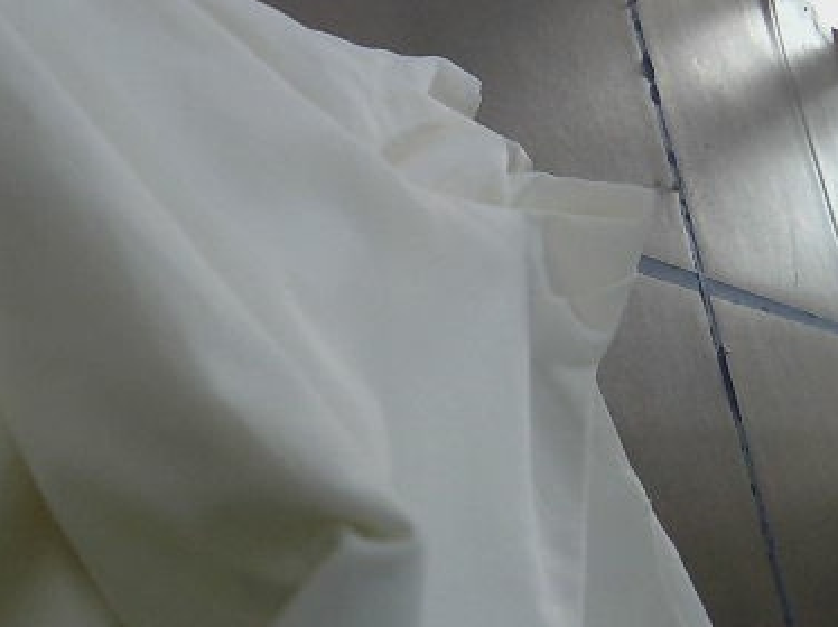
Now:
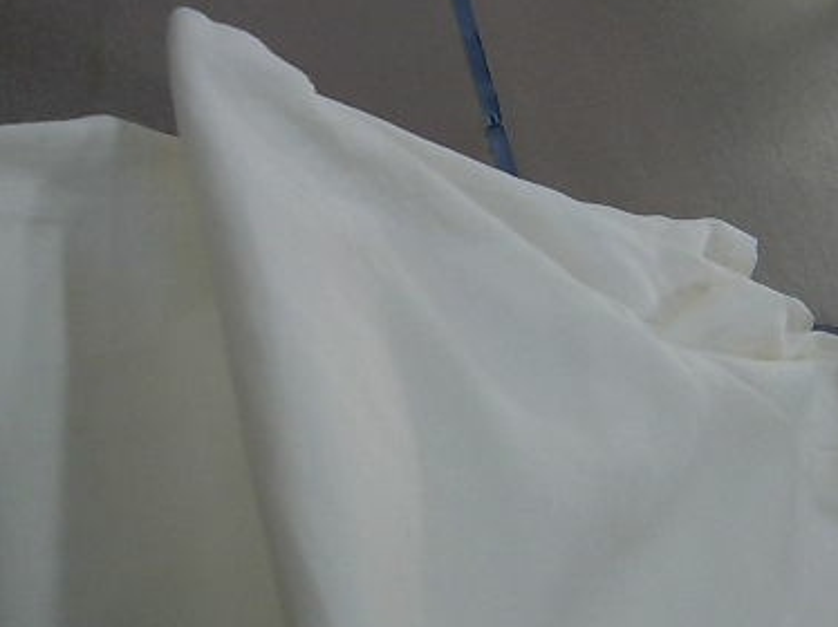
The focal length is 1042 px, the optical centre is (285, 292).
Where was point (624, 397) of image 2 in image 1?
[251, 217]
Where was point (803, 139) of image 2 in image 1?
[531, 32]
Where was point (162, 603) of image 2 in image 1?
out of view
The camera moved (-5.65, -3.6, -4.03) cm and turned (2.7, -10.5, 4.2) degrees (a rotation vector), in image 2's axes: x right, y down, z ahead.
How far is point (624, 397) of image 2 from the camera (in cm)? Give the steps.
Same point in image 1: (251, 217)
Lens distortion: small
Without the rotation = (251, 217) rotated by (-2.7, 10.5, -4.2) degrees = (439, 261)
Parallax in x = 439 - 624 = -185 px
Pixels from centre = 439 - 285 = 154 px
Depth = (focal length · move right - pixels from centre · move ahead) / parallax = (1042 · (-5.65) - 154 · (-4.03)) / (-185) = (-5887.3 - (-620.62)) / (-185) = -5266.68 / (-185) = 28.5 cm
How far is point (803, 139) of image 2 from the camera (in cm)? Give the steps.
Same point in image 1: (531, 32)
Lens distortion: small
Without the rotation = (531, 32) rotated by (-2.7, 10.5, -4.2) degrees = (720, 44)
Parallax in y = 44 - 139 = -95 px
Pixels from centre = 44 - 292 = -248 px
Depth = (focal length · move down - pixels from centre · move ahead) / parallax = (1042 · (-3.6) - (-248) · (-4.03)) / (-95) = (-3751.2 - 999.44) / (-95) = -4750.64 / (-95) = 50.0 cm
